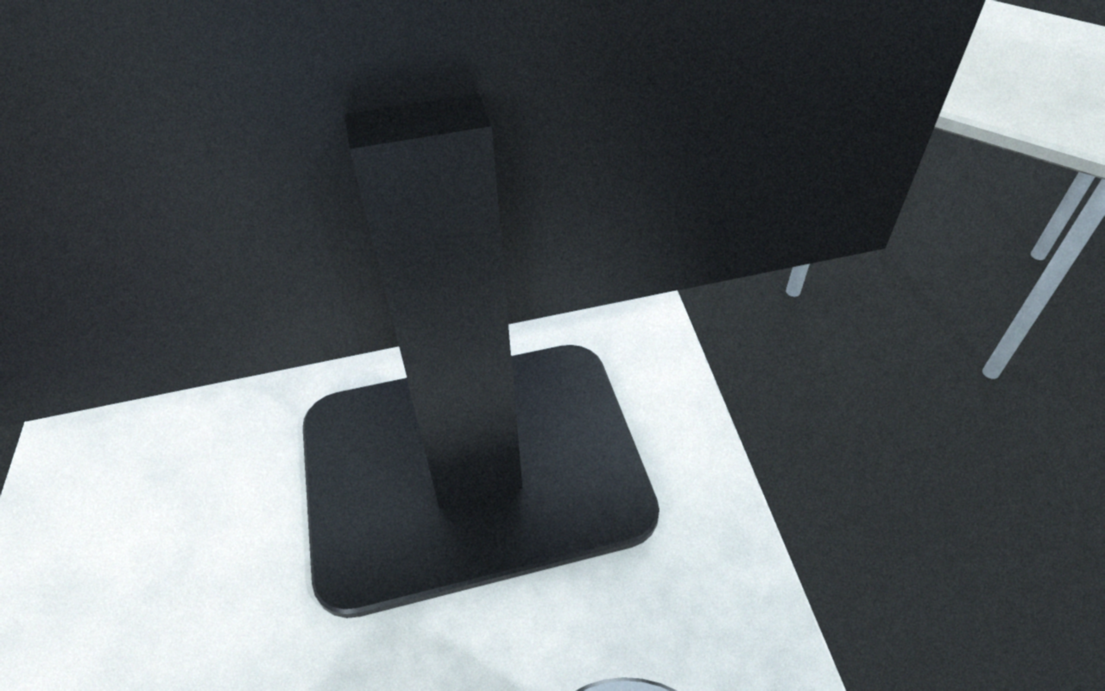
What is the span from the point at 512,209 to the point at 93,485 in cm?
36.6

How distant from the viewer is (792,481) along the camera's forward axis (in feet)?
4.140

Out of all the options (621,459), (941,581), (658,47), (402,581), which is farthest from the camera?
(941,581)

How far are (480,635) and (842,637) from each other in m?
0.821

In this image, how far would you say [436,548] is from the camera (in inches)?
18.79

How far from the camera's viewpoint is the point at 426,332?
1.233 feet

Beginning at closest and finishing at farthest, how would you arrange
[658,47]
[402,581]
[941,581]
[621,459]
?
1. [658,47]
2. [402,581]
3. [621,459]
4. [941,581]

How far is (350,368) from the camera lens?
0.588 m

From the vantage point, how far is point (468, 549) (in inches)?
18.75

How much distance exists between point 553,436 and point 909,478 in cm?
94.7

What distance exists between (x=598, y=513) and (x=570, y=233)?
0.635 ft

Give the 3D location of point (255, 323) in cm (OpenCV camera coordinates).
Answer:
(-14.5, -1.1, 37.9)

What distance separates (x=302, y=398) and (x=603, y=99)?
34.3 cm

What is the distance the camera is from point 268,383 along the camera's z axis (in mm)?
579

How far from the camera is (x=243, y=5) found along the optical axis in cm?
27.2

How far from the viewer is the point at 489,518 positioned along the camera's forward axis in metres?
0.490

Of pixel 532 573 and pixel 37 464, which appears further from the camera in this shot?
pixel 37 464

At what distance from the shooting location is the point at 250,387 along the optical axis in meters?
0.577

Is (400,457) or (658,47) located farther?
(400,457)

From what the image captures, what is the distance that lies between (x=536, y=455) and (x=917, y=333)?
118.7cm

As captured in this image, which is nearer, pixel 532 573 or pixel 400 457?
pixel 532 573

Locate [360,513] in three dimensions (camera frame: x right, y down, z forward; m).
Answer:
(-0.123, 0.107, 0.494)

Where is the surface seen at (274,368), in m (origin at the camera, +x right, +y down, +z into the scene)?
(-0.145, 0.012, 0.404)
